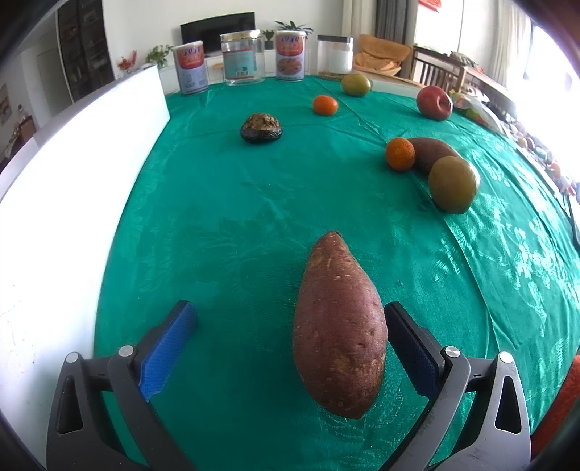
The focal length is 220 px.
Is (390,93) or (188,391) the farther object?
(390,93)

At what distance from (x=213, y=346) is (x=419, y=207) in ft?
0.584

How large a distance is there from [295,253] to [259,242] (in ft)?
0.080

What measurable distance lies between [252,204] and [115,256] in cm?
11.6

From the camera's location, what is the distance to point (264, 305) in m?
0.116

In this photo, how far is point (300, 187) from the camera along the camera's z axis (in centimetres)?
17.2

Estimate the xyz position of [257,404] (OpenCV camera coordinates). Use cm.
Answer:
(-1.4, 7.8, 8.5)

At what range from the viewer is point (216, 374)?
0.305 feet

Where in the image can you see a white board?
(73,188)

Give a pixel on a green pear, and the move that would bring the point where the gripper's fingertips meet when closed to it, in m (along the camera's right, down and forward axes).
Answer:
[355,84], offset (0.121, -0.306, 0.180)

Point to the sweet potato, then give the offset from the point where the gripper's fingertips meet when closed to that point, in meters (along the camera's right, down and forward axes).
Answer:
(339, 326), offset (0.019, -0.004, -0.056)

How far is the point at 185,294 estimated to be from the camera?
0.390 ft

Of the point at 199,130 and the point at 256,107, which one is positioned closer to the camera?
the point at 199,130

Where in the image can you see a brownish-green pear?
(452, 183)

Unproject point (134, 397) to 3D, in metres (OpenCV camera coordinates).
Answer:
(-0.044, 0.045, 0.040)

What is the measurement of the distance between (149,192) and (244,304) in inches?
5.63

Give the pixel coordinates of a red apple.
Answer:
(434, 102)

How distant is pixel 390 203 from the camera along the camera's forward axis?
16.3 cm

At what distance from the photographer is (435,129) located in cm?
27.1

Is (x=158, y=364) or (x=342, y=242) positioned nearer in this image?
(x=158, y=364)

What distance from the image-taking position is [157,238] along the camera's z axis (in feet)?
0.470

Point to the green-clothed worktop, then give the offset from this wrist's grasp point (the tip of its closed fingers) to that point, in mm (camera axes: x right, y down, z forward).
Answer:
[217, 202], offset (-53, -63, 33)

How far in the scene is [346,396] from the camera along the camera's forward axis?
0.062 meters
